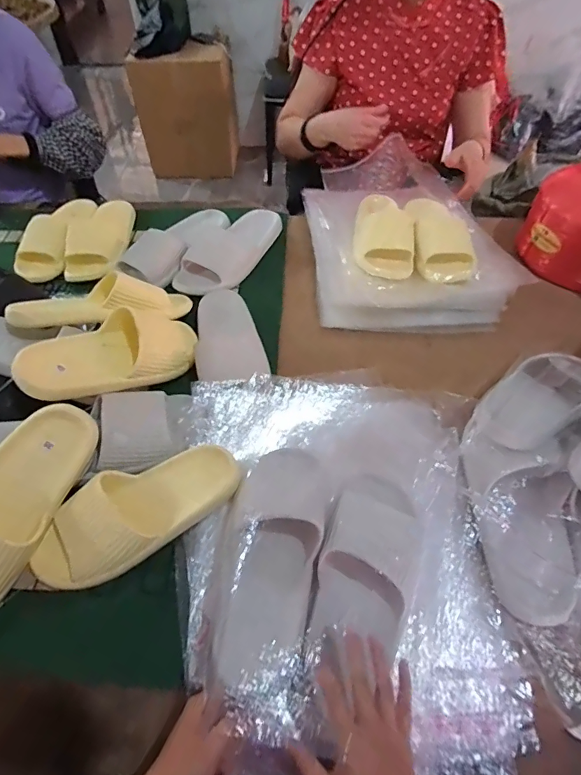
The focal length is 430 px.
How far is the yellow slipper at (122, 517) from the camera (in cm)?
51.1
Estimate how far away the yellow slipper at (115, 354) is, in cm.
60.2
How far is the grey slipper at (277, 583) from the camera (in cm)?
46.6
